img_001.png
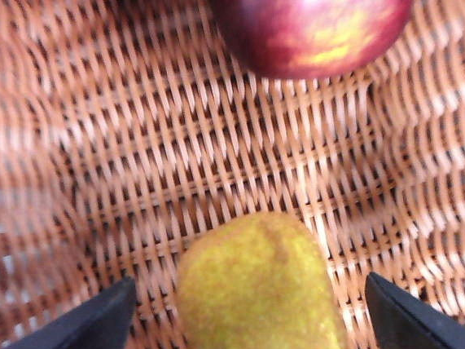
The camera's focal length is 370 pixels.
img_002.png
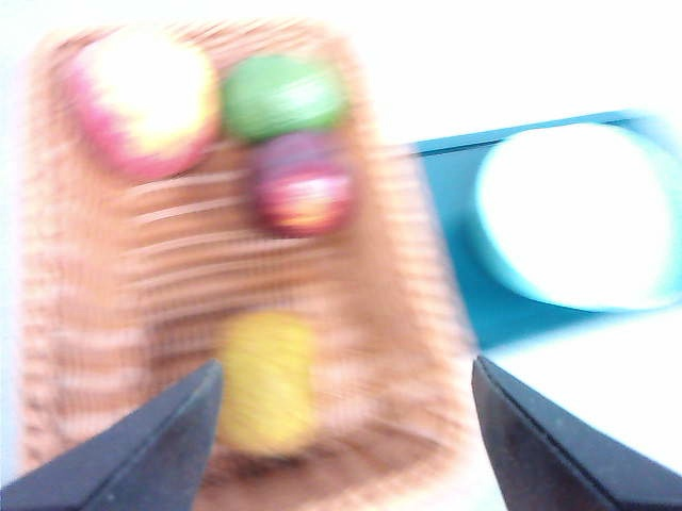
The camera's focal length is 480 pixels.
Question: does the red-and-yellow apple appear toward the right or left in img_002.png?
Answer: left

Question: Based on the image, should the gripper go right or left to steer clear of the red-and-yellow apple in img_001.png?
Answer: left

